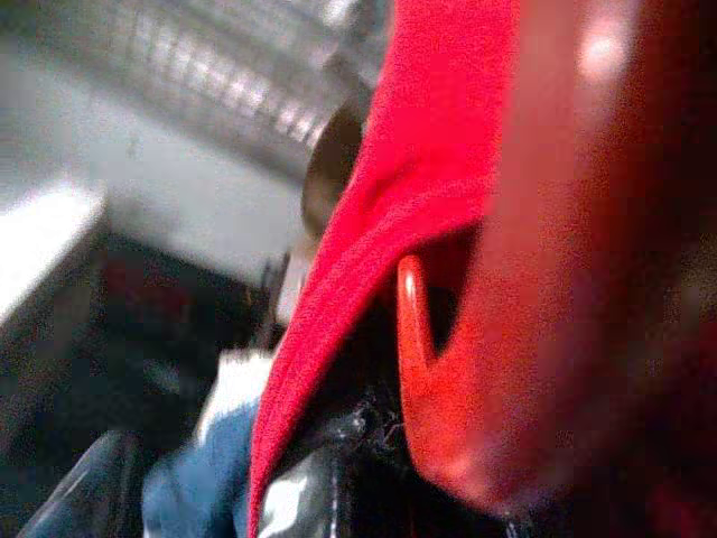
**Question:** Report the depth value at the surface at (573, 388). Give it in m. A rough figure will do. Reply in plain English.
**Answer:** The z-distance from the camera to the surface at (573, 388) is 0.06 m.

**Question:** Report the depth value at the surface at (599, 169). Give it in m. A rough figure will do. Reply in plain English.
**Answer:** The z-distance from the camera to the surface at (599, 169) is 0.11 m.

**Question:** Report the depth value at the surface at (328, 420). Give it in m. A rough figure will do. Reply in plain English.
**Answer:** The z-distance from the camera to the surface at (328, 420) is 0.06 m.

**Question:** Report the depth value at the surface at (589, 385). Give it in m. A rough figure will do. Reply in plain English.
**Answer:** The z-distance from the camera to the surface at (589, 385) is 0.06 m.

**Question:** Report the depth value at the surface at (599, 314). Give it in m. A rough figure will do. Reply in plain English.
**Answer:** The z-distance from the camera to the surface at (599, 314) is 0.06 m.

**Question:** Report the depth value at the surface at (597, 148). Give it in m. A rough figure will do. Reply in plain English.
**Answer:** The z-distance from the camera to the surface at (597, 148) is 0.11 m.

